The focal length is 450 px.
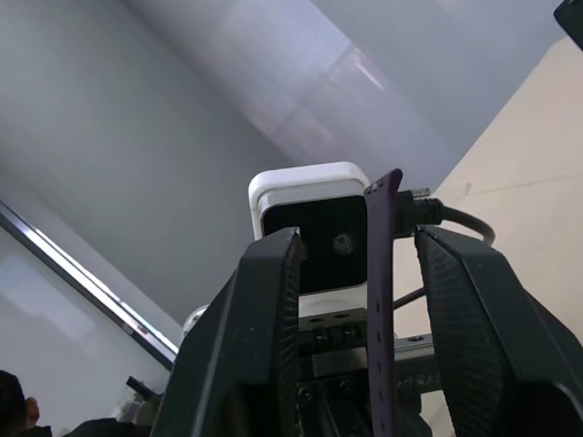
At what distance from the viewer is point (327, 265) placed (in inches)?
6.84

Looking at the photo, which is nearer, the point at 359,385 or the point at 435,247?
the point at 435,247

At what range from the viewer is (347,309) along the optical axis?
7.12 inches

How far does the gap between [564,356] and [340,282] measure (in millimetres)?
120

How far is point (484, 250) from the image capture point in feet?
0.244

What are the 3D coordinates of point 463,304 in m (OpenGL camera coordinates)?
(0.028, -0.014, -0.071)

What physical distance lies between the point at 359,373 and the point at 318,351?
1.9 cm

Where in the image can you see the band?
[385, 298]

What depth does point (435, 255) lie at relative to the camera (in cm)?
8.7

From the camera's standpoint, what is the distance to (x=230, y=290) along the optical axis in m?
0.071

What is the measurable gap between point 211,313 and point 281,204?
9.6 cm

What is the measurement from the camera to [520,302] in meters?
0.064

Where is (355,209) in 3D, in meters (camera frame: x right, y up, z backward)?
(0.024, 0.003, -0.165)

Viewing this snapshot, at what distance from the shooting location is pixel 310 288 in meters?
0.179

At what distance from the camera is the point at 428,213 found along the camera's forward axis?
0.589 feet
